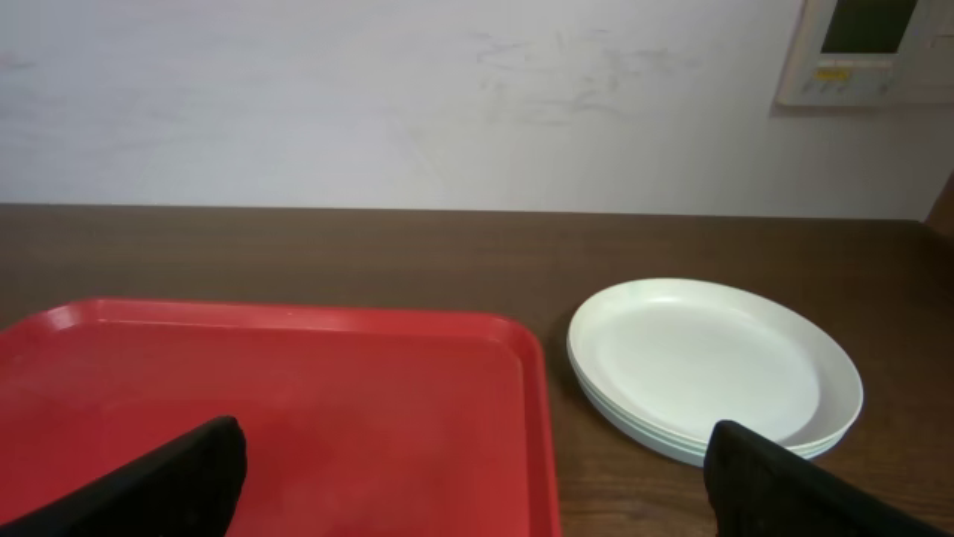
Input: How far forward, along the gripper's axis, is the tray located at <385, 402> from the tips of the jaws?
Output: About 7.5 inches.
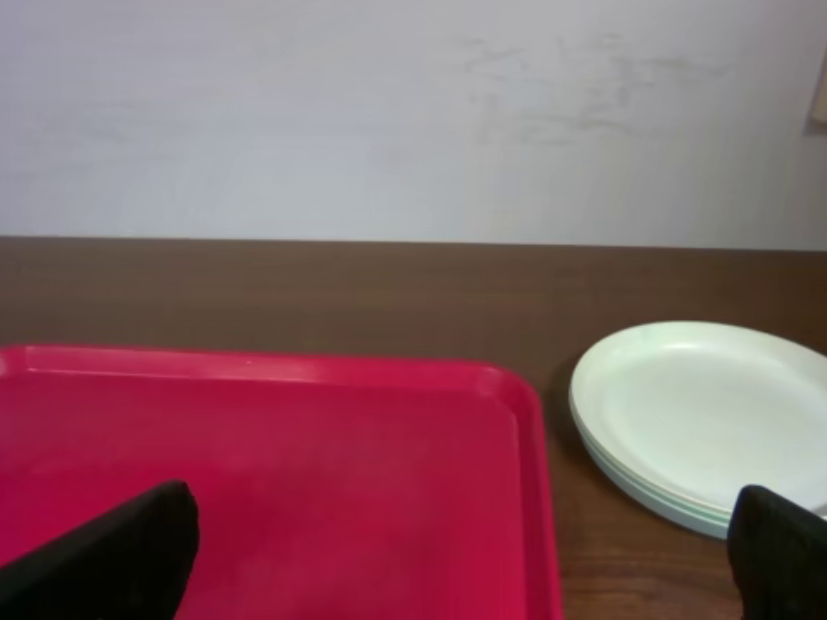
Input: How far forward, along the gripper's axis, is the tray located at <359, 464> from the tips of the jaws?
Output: About 7.5 inches.
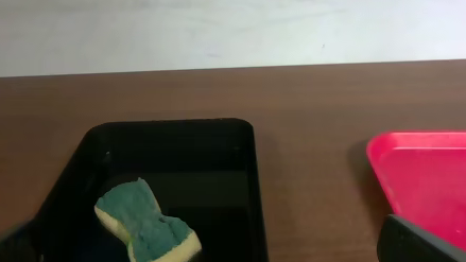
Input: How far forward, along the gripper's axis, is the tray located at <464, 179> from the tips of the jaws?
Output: About 8.2 inches.
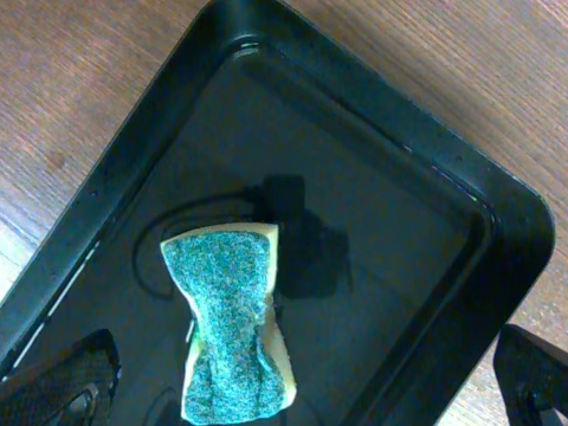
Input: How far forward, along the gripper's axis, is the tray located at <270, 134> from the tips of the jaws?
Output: About 5.1 inches.
